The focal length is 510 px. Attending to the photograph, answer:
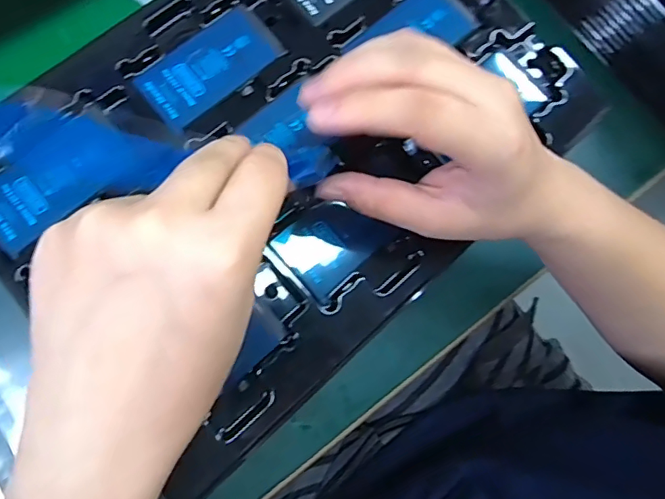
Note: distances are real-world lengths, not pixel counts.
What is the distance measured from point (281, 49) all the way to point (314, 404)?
0.778ft

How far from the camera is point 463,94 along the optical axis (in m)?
0.21

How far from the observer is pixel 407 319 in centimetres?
38.3

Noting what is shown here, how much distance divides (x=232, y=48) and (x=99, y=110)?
86 mm

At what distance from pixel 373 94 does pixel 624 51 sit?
1.082 feet

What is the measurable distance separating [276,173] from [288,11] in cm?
16.7

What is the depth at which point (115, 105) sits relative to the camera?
0.27 m

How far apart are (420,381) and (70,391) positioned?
1.162 ft

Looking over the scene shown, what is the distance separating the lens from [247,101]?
0.29m

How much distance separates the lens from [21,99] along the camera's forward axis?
10.00 inches

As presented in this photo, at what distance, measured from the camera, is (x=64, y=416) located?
0.528 feet

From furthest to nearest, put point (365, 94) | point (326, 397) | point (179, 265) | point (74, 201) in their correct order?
point (326, 397) > point (74, 201) > point (365, 94) > point (179, 265)

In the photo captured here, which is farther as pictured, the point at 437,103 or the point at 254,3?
the point at 254,3

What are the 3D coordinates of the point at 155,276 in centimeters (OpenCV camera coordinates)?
(-5.4, 0.8, 15.0)

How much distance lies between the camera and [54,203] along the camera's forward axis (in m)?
0.26

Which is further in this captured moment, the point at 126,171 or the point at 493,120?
the point at 126,171

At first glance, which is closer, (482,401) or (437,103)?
(437,103)

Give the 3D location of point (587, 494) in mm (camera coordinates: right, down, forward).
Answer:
(109, 106, 245)

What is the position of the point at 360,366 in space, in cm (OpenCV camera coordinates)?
(1.8, 8.2, 37.3)

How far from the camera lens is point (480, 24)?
32.0 centimetres

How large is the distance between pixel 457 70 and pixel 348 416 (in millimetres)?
248

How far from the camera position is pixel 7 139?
25.0 centimetres

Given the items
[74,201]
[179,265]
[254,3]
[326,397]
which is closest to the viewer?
[179,265]
